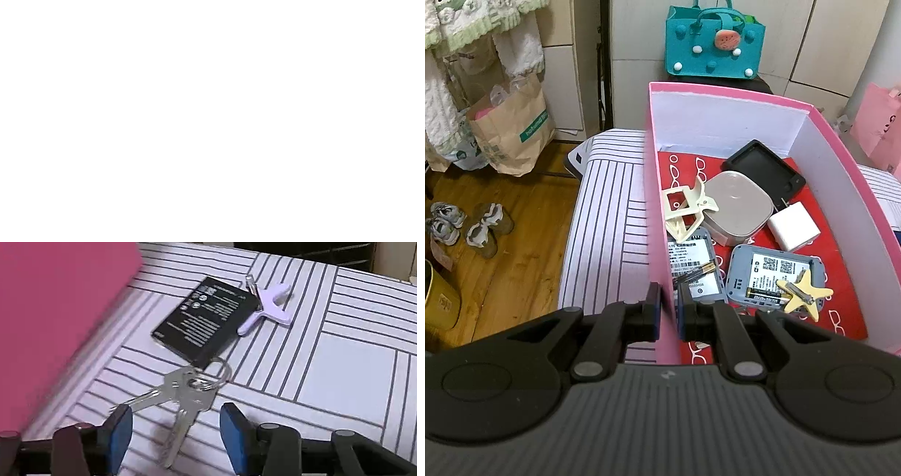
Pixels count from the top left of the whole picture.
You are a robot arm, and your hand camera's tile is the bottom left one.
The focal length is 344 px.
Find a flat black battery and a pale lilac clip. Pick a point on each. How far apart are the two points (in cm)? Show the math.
Flat black battery: pixel (207, 320), depth ≈ 23.1 cm
Pale lilac clip: pixel (269, 304), depth ≈ 23.9 cm
Gap across the image ≈ 4.8 cm
Depth gap = 23.9 - 23.1 = 0.8 cm
Total distance = sqrt(gap across the image^2 + depth gap^2) = sqrt(4.8^2 + 0.8^2) = 4.9 cm
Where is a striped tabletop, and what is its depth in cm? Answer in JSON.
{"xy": [386, 385], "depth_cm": 17.9}
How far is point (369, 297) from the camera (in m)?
0.23
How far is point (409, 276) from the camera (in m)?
0.86
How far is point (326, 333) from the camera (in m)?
0.22
